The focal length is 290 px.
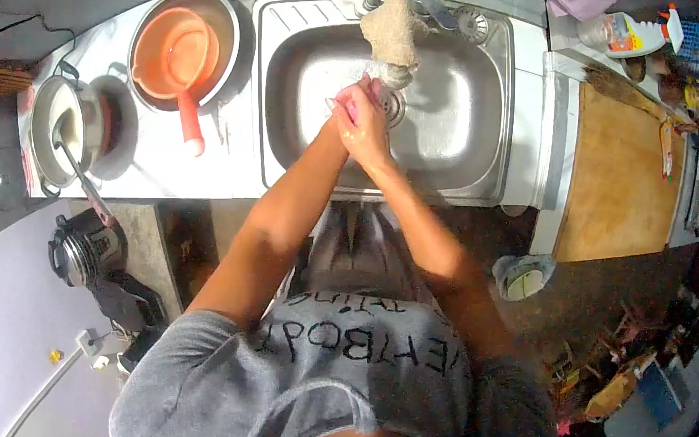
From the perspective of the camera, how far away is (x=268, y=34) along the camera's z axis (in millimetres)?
447

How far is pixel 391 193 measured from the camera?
397mm

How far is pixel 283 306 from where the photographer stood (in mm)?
253

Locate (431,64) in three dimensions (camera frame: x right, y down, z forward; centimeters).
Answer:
(20.2, -35.5, 58.7)

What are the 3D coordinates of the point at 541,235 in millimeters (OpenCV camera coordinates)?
(481, 48, 600)

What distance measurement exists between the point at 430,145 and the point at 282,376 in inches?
24.23

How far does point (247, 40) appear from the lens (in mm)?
449

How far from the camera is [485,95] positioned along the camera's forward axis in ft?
1.951

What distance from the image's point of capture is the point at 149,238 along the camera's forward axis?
90.6cm

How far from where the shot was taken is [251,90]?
1.602ft

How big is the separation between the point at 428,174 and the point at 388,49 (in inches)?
18.07

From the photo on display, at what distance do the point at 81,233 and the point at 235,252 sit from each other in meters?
0.904

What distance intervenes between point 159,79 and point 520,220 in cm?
86.3

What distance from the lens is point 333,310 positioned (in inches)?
10.19

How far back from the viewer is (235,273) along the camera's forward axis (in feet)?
0.894

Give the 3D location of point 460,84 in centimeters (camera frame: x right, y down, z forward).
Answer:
(27.2, -31.0, 59.5)
